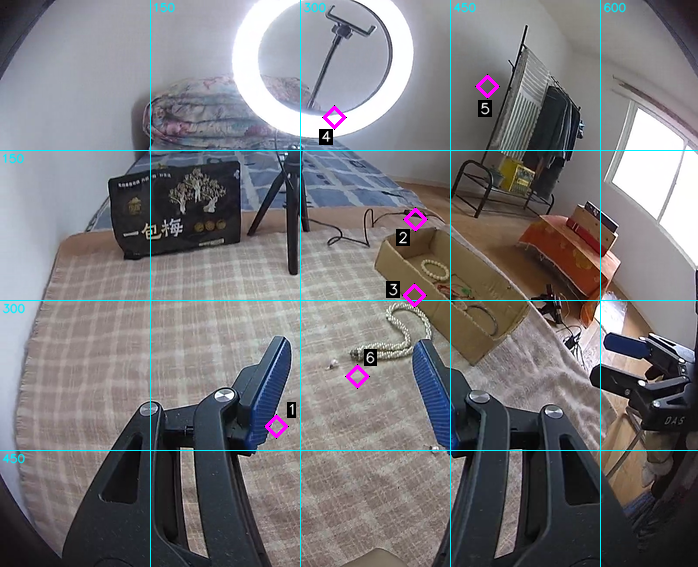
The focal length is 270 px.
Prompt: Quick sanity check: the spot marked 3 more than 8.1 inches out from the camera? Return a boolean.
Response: true

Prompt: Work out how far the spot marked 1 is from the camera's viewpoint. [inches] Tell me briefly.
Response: 9.3 inches, roughly.

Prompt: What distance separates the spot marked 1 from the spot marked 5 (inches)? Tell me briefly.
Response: Around 100.1 inches.

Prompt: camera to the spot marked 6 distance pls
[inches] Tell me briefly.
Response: It's roughly 12.1 inches from the lens.

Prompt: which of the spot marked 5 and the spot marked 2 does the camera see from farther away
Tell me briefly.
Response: The spot marked 5 is deeper.

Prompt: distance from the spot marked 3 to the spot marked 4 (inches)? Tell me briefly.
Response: The distance is about 11.8 inches.

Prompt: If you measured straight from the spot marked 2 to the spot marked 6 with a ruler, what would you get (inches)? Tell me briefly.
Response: Roughly 19.6 inches in a straight line.

